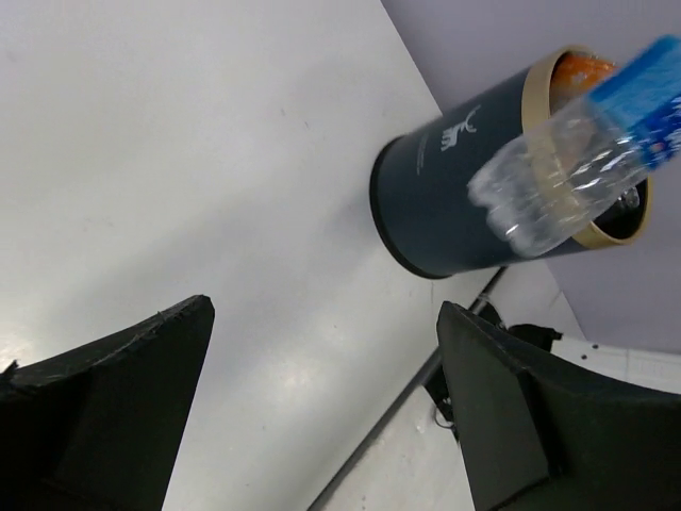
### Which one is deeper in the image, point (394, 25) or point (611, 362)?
point (394, 25)

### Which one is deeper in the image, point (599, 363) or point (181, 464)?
point (599, 363)

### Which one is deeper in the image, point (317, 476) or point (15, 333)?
point (317, 476)

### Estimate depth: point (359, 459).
51.5 cm

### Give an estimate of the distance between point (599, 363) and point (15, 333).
59.6 cm

